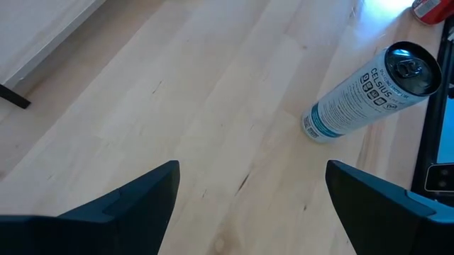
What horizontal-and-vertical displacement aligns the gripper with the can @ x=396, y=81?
right 5.1 inches and up 1.1 inches

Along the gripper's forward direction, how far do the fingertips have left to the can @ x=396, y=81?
3.8 inches

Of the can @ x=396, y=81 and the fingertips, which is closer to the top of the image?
the can @ x=396, y=81

